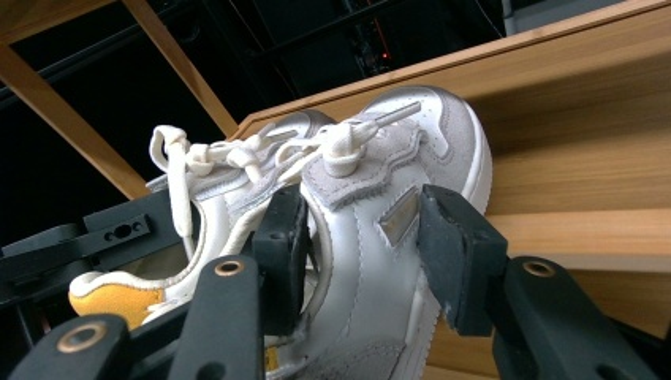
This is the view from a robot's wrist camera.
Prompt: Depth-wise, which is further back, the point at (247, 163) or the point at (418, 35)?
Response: Between the point at (247, 163) and the point at (418, 35), the one lying at greater depth is the point at (418, 35).

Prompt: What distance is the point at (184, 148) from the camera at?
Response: The distance from the camera to the point at (184, 148) is 13.4 cm.

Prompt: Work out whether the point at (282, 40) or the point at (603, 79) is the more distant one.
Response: Of the pair the point at (282, 40) and the point at (603, 79), the one farther out is the point at (282, 40).

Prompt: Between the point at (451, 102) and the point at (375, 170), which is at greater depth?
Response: Between the point at (451, 102) and the point at (375, 170), the one lying at greater depth is the point at (451, 102).

